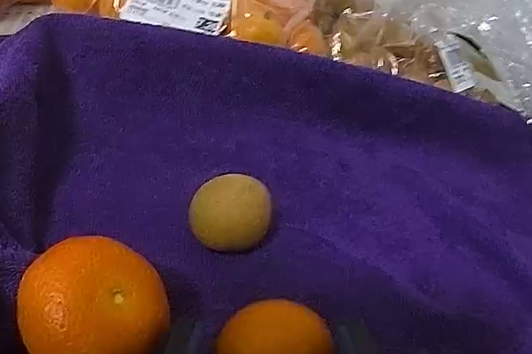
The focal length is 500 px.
### The purple towel at (360,164) is the goal: which vertical direction on screen gets the bigger orange at (91,310) there?
up

### The yellow-green round fruit at (231,210) stays put; if you carried the purple towel at (360,164) there, would you move it right or left across the image?
left

### The yellow-green round fruit at (231,210) stays put; if you carried the bigger orange at (91,310) there, would you move it right or left across the image?
right

### Is the bigger orange at (91,310) located up or down from the yellow-green round fruit at (231,210), as seen in the picture?
down

### With the gripper camera view in mind, would the yellow-green round fruit at (231,210) be narrower than 0.5 inches? Answer yes or no.
no

### i need to know: does the bigger orange at (91,310) go farther from the camera or closer to the camera when it's moved to the purple towel at (360,164)?
farther

